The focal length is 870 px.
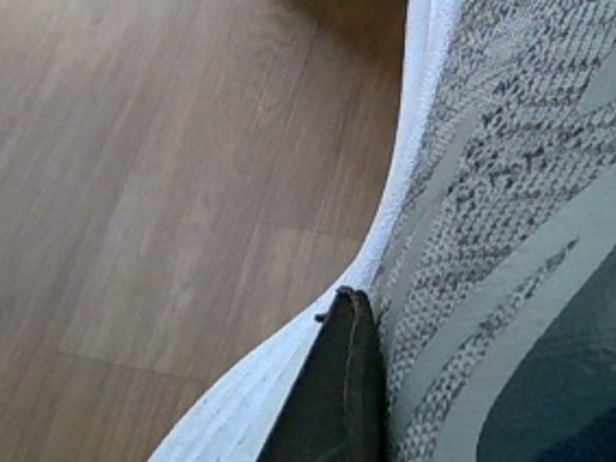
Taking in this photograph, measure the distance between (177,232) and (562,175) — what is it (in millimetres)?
669

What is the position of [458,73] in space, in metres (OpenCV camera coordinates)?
(0.020, -0.021, 0.114)

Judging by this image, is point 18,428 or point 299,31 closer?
point 18,428

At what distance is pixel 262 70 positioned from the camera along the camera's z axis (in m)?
0.82

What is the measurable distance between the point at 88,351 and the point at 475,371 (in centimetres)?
65.4

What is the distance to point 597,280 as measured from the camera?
7.7 centimetres

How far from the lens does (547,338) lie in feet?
0.25

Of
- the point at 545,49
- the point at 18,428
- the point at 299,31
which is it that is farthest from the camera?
the point at 299,31

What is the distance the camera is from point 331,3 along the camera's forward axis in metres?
0.86

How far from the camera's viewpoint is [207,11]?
0.87 metres

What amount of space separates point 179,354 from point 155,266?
8.0 centimetres

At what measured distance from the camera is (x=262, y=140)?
78.4 cm

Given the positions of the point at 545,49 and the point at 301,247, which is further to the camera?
the point at 301,247

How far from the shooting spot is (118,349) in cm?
69.2

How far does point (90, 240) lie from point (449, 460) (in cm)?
69.5

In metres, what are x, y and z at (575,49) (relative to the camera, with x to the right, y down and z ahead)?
(0.028, -0.019, 0.091)

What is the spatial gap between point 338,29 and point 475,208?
0.79 meters

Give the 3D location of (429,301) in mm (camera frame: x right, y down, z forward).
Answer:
(11, 6, 80)

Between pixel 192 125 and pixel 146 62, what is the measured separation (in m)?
0.09

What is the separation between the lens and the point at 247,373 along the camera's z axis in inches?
4.96

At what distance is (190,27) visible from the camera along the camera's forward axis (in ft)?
2.81

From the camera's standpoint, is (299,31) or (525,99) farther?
(299,31)

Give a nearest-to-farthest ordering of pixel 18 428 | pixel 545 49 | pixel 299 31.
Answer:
pixel 545 49 → pixel 18 428 → pixel 299 31
